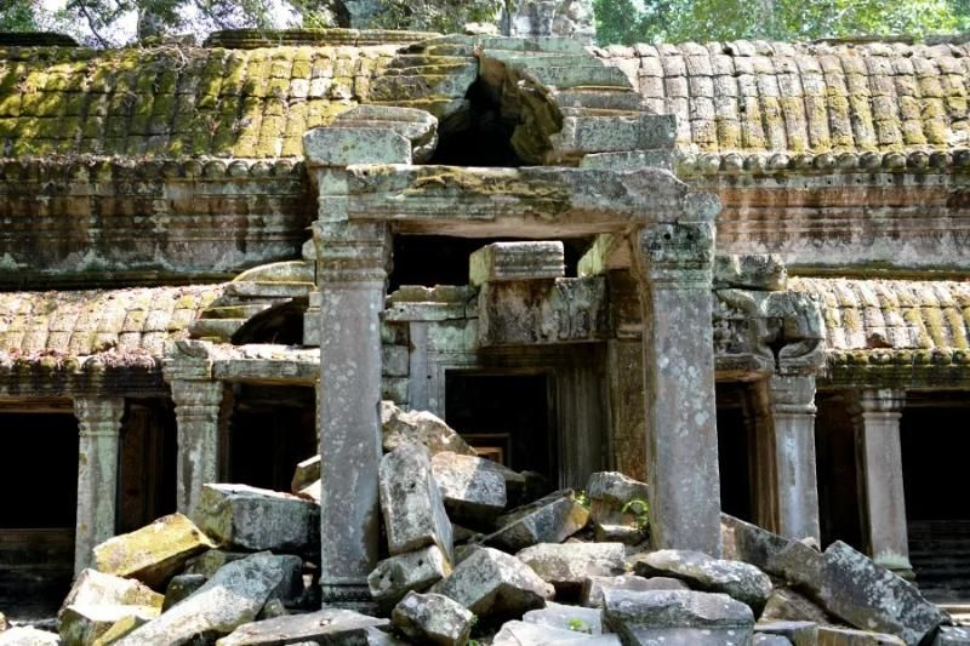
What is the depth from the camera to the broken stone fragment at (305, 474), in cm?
832.0
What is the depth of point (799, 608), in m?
6.652
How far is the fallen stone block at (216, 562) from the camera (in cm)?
732.0
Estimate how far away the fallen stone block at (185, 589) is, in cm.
701.6
